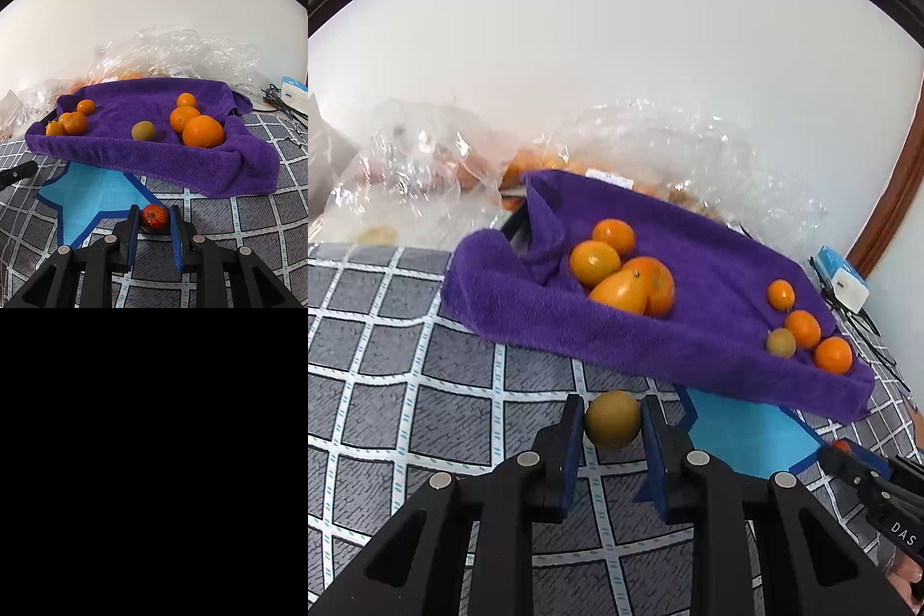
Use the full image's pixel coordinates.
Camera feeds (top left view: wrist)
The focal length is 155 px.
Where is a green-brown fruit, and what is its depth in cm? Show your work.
Position in the image: (143, 130)
Endpoints: (131, 130), (155, 130)
Size in pixels = 155 - 131 = 24 px
Actual size ≈ 2.7 cm
Depth = focal length × actual size / size in pixels = 155 × 2.7 / 24 = 17.4 cm
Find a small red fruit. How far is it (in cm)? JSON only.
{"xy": [154, 219], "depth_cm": 10.5}
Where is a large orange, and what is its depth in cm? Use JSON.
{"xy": [203, 131], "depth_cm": 13.7}
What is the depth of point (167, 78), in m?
0.262
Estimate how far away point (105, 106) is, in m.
0.276
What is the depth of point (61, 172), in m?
0.177
